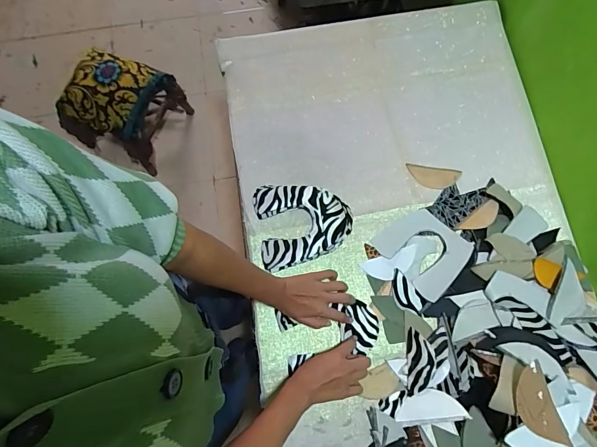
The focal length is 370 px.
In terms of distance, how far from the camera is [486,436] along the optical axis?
1.735 feet

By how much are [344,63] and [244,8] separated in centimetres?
112.8

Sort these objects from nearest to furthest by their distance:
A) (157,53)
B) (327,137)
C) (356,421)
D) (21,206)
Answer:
1. (21,206)
2. (356,421)
3. (327,137)
4. (157,53)

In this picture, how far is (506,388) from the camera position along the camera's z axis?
0.515 m

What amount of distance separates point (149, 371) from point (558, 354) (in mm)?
577

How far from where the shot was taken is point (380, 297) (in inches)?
25.64

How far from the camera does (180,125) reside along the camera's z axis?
153.0 centimetres

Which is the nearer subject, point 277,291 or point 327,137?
point 277,291

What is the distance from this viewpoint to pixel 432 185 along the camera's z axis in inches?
27.70

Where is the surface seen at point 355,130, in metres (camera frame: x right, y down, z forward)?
(0.115, -0.189, 0.740)

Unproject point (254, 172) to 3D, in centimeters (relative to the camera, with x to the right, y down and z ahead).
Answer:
(-8.4, -9.9, 70.5)

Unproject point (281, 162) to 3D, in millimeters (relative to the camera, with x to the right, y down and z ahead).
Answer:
(-33, -120, 716)

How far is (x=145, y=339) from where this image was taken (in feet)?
0.886

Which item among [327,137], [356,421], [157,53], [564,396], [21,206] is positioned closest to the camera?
[21,206]

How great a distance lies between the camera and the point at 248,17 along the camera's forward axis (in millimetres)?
1645

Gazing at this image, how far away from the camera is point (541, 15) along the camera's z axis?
2.321 ft

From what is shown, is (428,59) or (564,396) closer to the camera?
(564,396)

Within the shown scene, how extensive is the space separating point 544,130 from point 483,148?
121mm

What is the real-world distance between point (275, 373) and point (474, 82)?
69.7cm

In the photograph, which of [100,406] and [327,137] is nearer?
[100,406]

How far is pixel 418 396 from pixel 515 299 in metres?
0.225

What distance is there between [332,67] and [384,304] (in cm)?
48.9

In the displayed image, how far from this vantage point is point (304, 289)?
2.030ft
